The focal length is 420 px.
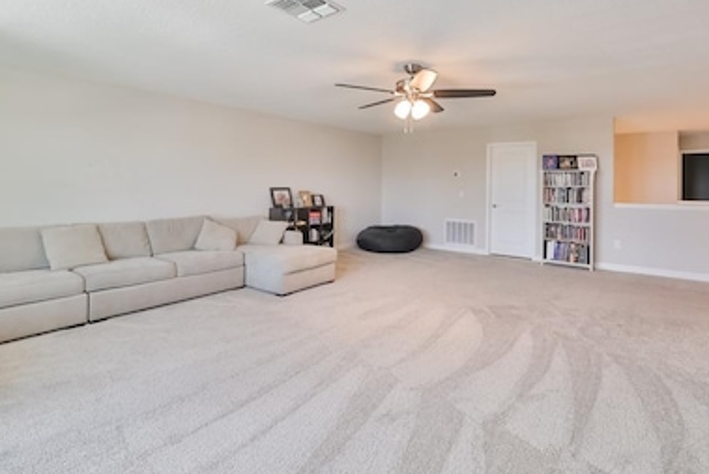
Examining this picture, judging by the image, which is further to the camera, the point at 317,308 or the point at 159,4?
the point at 317,308

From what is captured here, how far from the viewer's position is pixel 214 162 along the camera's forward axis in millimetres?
5594

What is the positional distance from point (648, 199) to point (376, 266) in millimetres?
5092

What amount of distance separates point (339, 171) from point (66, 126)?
13.2 feet

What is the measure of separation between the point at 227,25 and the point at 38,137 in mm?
2672

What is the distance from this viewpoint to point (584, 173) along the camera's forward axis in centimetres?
588

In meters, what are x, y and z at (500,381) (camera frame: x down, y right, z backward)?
(0.86, 0.89, -2.52)

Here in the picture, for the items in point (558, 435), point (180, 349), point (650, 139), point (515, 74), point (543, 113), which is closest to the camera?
point (558, 435)

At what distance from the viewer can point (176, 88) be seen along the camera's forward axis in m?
4.72

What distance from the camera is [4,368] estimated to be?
286 centimetres

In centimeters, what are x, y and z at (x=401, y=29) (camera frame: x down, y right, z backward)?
(-142, 33, -272)

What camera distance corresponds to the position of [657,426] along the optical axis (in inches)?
79.1

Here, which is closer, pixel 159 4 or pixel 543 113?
pixel 159 4

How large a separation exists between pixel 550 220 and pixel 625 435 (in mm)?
4882

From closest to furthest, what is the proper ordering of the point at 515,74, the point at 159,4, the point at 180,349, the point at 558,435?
the point at 558,435
the point at 159,4
the point at 180,349
the point at 515,74

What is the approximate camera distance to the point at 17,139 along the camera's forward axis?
4.09 meters

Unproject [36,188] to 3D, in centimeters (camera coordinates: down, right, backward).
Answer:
(-50, -308, -423)

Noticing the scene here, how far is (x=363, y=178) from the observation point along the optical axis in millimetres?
7846

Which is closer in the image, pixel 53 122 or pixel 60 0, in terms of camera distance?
pixel 60 0

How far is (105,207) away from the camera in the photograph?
4.69m

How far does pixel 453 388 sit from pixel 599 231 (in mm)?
4758

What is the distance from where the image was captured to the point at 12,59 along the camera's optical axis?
3.75 meters

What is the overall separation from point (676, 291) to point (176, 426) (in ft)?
17.0
